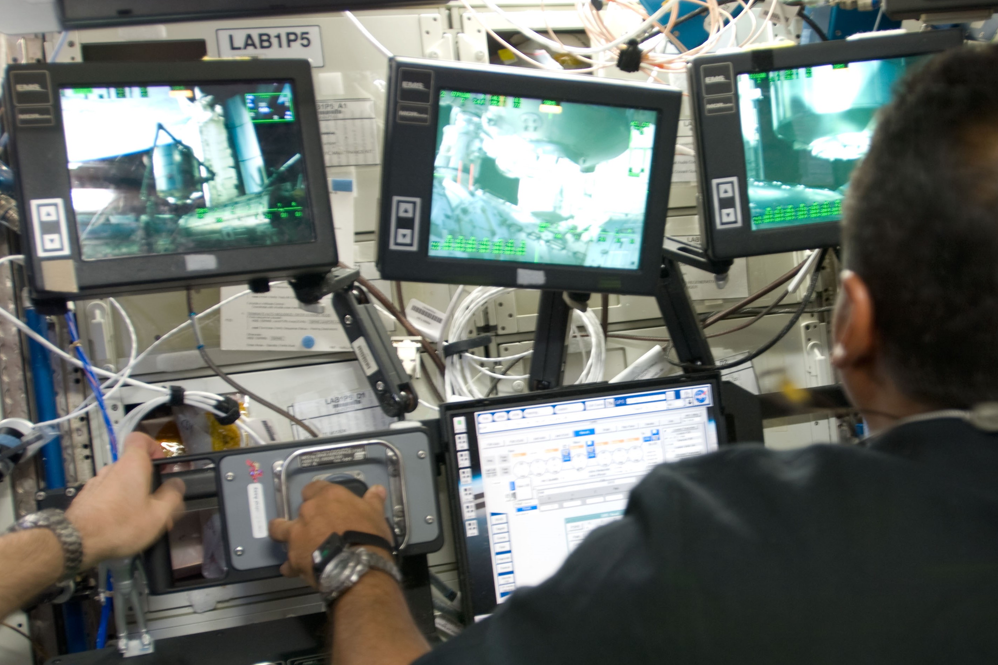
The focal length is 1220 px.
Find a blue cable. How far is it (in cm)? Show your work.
Location: (92, 383)
Edge pixels: (67, 312), (118, 457)
Span in the image = sqrt((118 - 67)^2 + (457 - 312)^2) = 154 px
Real span ≈ 15.3 cm
Distance = focal length * real span / span in the image = 1220 * 15.3 / 154 = 121.2 cm
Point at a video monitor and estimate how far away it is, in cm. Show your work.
Location: (169, 175)
Edge pixels: (18, 170), (325, 180)
Span in the image = sqrt((325 - 18)^2 + (180 - 170)^2) = 307 px
Real span ≈ 27.8 cm
Distance = focal length * real span / span in the image = 1220 * 27.8 / 307 = 110.5 cm
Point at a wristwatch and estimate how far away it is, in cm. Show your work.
Location: (351, 572)
Edge pixels: (319, 583), (391, 560)
Span in the image = sqrt((391 - 319)^2 + (583 - 560)^2) = 76 px
Real span ≈ 6.2 cm
Distance = focal length * real span / span in the image = 1220 * 6.2 / 76 = 99.5 cm
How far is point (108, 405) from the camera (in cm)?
123.5
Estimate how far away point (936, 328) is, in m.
0.776
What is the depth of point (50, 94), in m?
1.065
